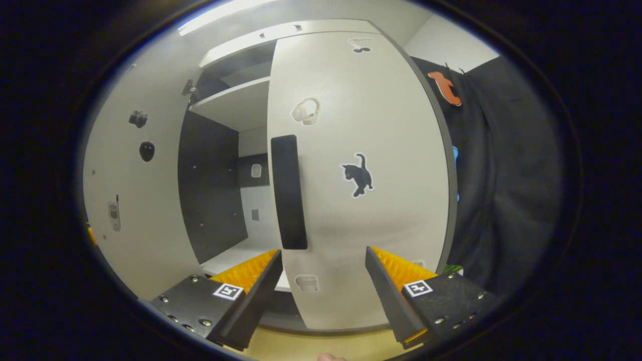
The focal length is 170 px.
the spot at pixel (272, 269) range from camera (centimetres): 11.1
the spot at pixel (308, 134) ↔ the spot at pixel (381, 262) distance (centimetres): 18.1
farther from viewpoint the spot at pixel (233, 101) vs the spot at pixel (311, 111): spot at pixel (233, 101)
the spot at pixel (332, 210) or the spot at pixel (381, 262) farther away: spot at pixel (332, 210)
estimated depth of the spot at pixel (308, 134) (centimetres): 19.5
the spot at pixel (311, 111) / the spot at pixel (272, 269) distance (centimetres): 21.0
